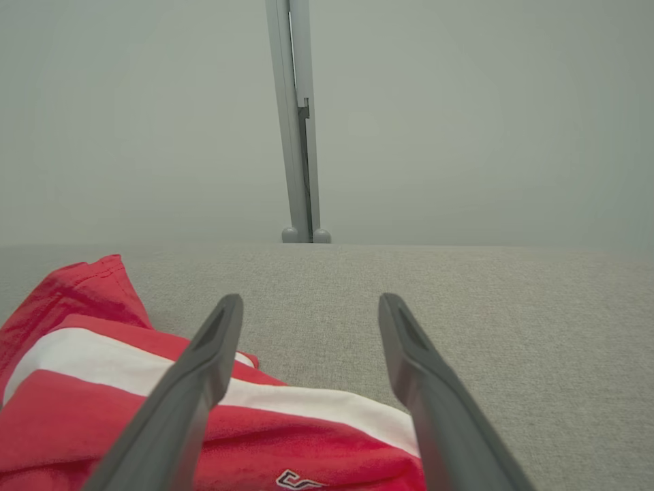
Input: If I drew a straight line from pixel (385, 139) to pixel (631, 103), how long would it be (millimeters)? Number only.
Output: 401
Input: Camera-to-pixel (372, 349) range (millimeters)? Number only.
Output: 257
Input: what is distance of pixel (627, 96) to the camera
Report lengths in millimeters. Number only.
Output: 580
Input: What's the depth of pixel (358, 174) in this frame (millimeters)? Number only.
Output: 703
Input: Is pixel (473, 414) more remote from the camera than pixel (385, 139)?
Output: No.
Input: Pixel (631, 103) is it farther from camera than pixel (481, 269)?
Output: Yes.
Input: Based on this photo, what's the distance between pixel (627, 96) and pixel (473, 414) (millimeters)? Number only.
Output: 745
